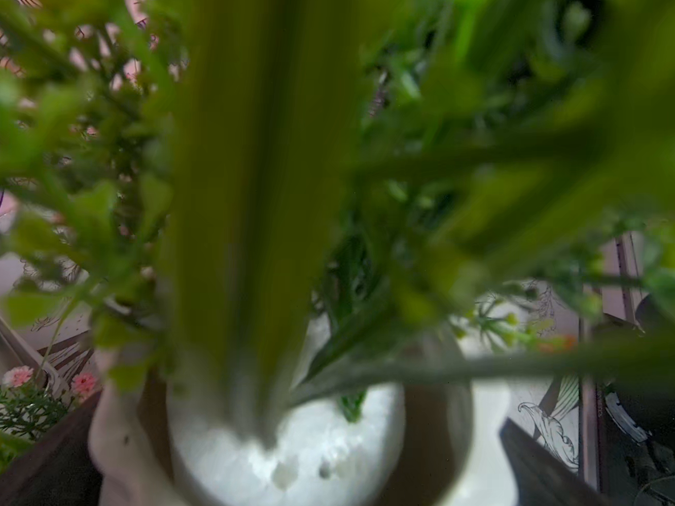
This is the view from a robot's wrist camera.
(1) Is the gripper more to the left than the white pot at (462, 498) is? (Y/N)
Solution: Y.
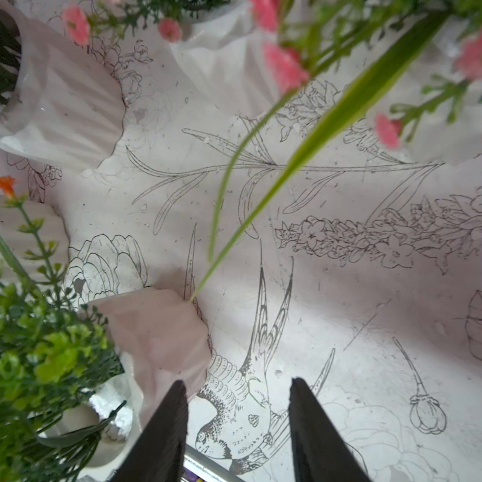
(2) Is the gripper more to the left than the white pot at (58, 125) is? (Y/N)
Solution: N.
